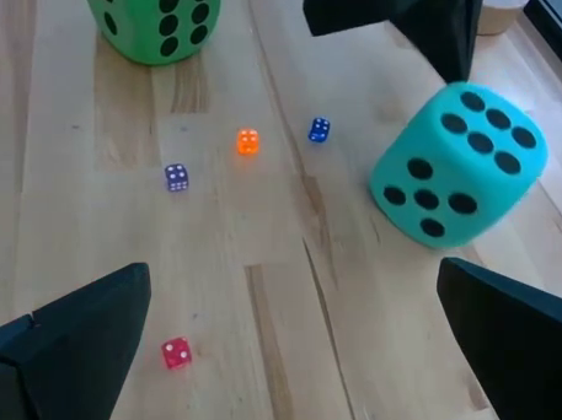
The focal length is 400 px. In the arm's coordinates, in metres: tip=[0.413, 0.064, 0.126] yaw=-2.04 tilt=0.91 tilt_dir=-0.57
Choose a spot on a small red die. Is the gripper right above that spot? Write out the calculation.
Small red die: at (176, 351)
Going straight down, the gripper lands at: (252, 372)
Gap right in the picture ≈ -0.042 m
Gap up in the picture ≈ 0.008 m
Picture right, in the arm's axes = (cos(yaw), sin(yaw)) = (cos(-2.04), sin(-2.04)) = (-0.452, -0.892)
Picture up, in the arm's axes = (-sin(yaw), cos(yaw)) = (0.892, -0.452)
Move = gap right * picture right + gap up * picture up = -0.042 * (-0.452, -0.892) + 0.008 * (0.892, -0.452) = (0.026, 0.034) m
Target = tip + move = (0.413, 0.064) + (0.026, 0.034) = (0.439, 0.098) m
Distance to move = sqrt(0.026^2 + 0.034^2) = 0.043 m
Lined up (within 0.02 m)? 0.043 >= 0.02, so no
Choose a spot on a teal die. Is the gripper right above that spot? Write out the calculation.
Teal die: at (460, 166)
Going straight down, the gripper lands at: (252, 372)
Gap right in the picture ≈ 0.108 m
Gap up in the picture ≈ 0.101 m
Picture right, in the arm's axes = (cos(yaw), sin(yaw)) = (cos(-2.04), sin(-2.04)) = (-0.452, -0.892)
Picture up, in the arm's axes = (-sin(yaw), cos(yaw)) = (0.892, -0.452)
Move = gap right * picture right + gap up * picture up = 0.108 * (-0.452, -0.892) + 0.101 * (0.892, -0.452) = (0.041, -0.142) m
Target = tip + move = (0.413, 0.064) + (0.041, -0.142) = (0.454, -0.078) m
Distance to move = sqrt(0.041^2 + (-0.142)^2) = 0.148 m
Lined up (within 0.02 m)? 0.148 >= 0.02, so no
